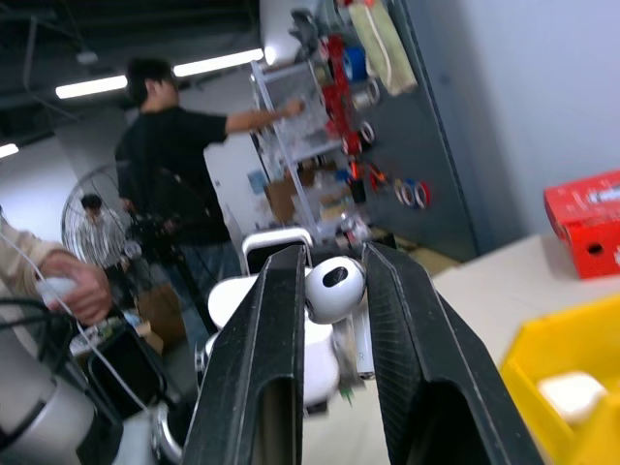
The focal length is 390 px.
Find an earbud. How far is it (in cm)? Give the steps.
Pixel: (334, 285)
Endpoints: (331, 259), (339, 320)
Apparent size = sqrt((339 - 331)**2 + (320 - 259)**2) = 62 px
True size ~ 1.5 cm
Distance = focal length * true size / apparent size = 390 * 1.5 / 62 = 9.4 cm
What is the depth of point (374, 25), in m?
0.975
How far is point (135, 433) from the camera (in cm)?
32.5
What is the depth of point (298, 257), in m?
0.086
